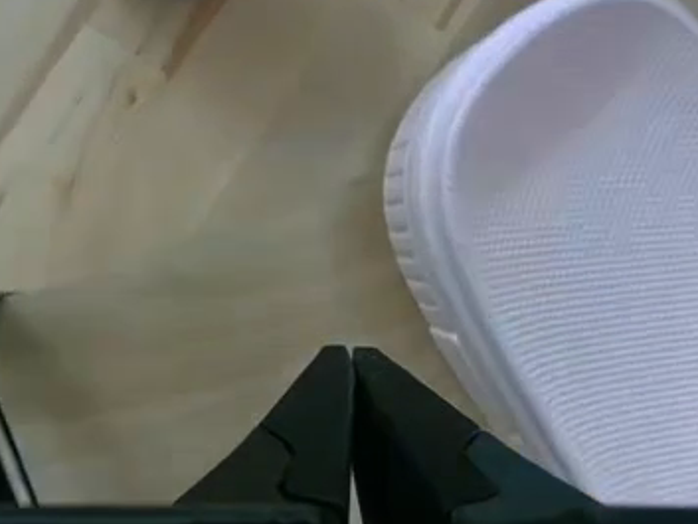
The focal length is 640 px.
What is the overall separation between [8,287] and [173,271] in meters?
0.067

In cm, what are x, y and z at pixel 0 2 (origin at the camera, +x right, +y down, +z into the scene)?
(-14.4, -10.7, 25.4)

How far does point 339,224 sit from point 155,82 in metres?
0.100

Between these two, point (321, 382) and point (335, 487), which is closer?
point (335, 487)

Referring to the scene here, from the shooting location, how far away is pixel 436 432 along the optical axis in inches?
2.90

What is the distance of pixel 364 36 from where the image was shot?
29.1cm

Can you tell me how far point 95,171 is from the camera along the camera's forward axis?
0.857 feet

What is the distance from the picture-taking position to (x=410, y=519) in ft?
0.232

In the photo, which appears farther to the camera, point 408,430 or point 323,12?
point 323,12

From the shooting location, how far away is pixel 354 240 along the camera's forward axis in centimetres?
28.8

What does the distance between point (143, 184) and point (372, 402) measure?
21.0 centimetres

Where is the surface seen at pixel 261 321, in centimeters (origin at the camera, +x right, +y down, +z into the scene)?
(-3.8, 2.6, 27.8)

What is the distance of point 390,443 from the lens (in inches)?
2.99

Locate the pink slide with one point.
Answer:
(655, 244)

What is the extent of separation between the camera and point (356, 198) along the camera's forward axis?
289 millimetres

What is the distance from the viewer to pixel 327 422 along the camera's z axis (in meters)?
0.075

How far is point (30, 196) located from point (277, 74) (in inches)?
4.61

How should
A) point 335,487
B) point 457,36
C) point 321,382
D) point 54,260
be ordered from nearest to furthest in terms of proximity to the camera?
point 335,487 → point 321,382 → point 54,260 → point 457,36
